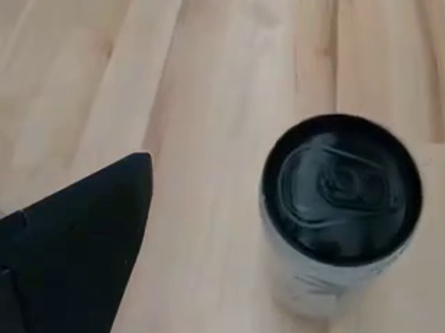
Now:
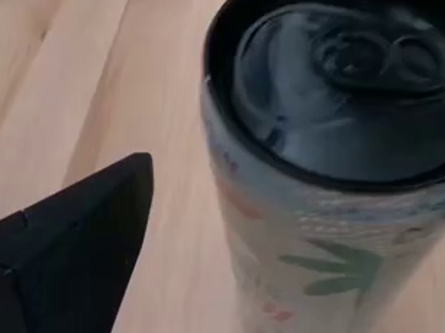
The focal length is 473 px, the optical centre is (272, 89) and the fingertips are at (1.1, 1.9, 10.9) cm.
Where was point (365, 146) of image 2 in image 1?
[340, 237]
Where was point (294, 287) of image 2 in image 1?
[301, 289]
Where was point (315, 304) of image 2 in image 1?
[313, 297]
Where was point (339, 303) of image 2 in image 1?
[327, 299]
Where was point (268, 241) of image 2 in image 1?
[287, 268]
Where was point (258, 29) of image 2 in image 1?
[293, 157]
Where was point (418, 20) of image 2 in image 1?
[379, 162]
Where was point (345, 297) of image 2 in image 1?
[330, 297]
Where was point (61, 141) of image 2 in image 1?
[130, 143]
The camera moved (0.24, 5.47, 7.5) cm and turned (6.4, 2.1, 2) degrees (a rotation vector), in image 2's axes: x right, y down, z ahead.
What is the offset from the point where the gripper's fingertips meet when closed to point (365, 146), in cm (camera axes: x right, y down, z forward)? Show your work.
In image 1: (340, 237)
Lens distortion: small
Without the rotation = (340, 237) rotated by (-6.4, -2.1, -2) degrees = (331, 294)
Parallax in y = 294 - 146 = 148 px
Pixels from centre = 294 - 89 = 205 px
Depth = (focal length · move down - pixels from centre · move ahead) / parallax = (473 · 5.47 - 205 · 7.5) / 148 = (2587.31 - 1537.5) / 148 = 1049.81 / 148 = 7.1 cm
Right of the camera = (x - centre x) · depth / focal length = (365 - 272) · 7.1 / 473 = 1.4 cm
Down from the camera = (y - centre y) · depth / focal length = (146 - 89) · 7.1 / 473 = 0.9 cm
From the fingertips = (right, down, depth) - fingertips = (1.4, 0.9, 7.1) - (1.1, 1.9, 10.9) = (0.3, -1.0, -3.8) cm
Is that point where the fingertips would close? no
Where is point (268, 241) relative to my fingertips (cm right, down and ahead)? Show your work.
In image 1: (287, 268)
Lens distortion: small
Without the rotation = (287, 268) rotated by (-6.4, -2.1, -2) degrees = (277, 331)
Parallax in y = 331 - 241 = 90 px
Pixels from centre = 331 - 89 = 242 px
Depth = (focal length · move down - pixels from centre · move ahead) / parallax = (473 · 5.47 - 242 · 7.5) / 90 = (2587.31 - 1815) / 90 = 772.31 / 90 = 8.6 cm
Right of the camera = (x - centre x) · depth / focal length = (268 - 272) · 8.6 / 473 = -0.1 cm
Down from the camera = (y - centre y) · depth / focal length = (241 - 89) · 8.6 / 473 = 2.8 cm
From the fingertips = (right, down, depth) - fingertips = (-0.1, 2.8, 8.6) - (1.1, 1.9, 10.9) = (-1.2, 0.9, -2.3) cm
Is that point where the fingertips would close? maybe
